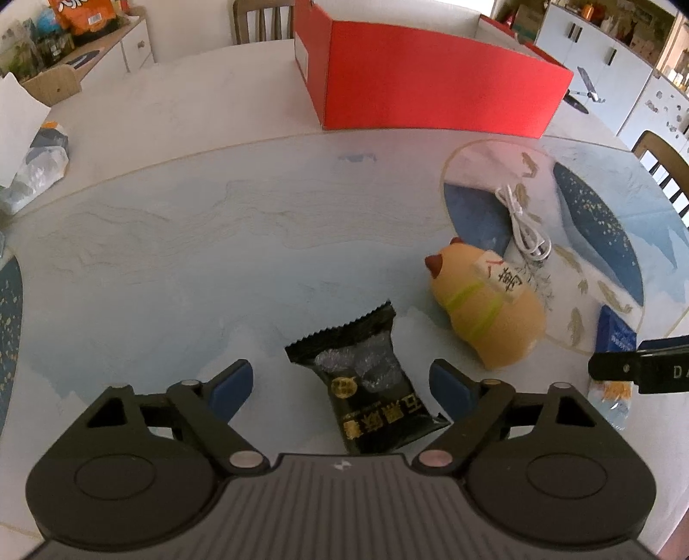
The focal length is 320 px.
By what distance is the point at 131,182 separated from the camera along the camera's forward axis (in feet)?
0.708

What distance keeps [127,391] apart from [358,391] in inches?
3.49

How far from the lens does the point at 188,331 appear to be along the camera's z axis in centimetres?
16.4

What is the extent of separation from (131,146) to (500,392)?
0.334 metres

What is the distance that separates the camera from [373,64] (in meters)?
0.207

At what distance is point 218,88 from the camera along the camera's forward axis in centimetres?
29.7

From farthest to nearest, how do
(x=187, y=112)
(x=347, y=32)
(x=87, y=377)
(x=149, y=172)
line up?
1. (x=187, y=112)
2. (x=149, y=172)
3. (x=347, y=32)
4. (x=87, y=377)

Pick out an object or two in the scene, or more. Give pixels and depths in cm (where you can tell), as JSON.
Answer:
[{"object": "black snack packet", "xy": [366, 379], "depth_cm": 13.2}, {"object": "yellow pig-like toy", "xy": [487, 302], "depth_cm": 14.5}, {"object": "crumpled plastic bag", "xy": [35, 168]}, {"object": "coiled white USB cable", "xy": [521, 224]}, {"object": "red box", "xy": [431, 82], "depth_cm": 23.0}, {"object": "round table", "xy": [215, 224], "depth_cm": 20.0}]

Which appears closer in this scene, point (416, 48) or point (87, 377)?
point (87, 377)

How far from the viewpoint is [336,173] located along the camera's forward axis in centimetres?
23.3

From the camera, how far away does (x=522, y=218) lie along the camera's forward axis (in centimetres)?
22.0

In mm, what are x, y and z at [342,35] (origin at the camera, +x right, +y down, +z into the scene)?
(1, -183, 180)

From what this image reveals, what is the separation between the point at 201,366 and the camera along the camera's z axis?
15.5 cm

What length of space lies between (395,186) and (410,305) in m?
0.099

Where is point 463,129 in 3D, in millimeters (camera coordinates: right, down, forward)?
(126, -165, 287)

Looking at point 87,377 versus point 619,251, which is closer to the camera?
point 87,377

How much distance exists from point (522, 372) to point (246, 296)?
6.63 inches

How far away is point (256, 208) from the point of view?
0.209 metres
